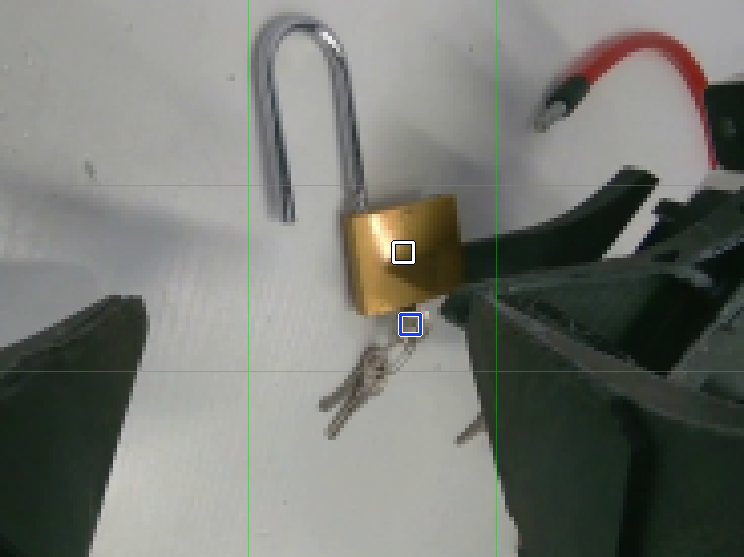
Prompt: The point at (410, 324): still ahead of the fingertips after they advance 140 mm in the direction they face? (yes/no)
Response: no

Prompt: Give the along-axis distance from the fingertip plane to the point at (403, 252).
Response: 71 mm

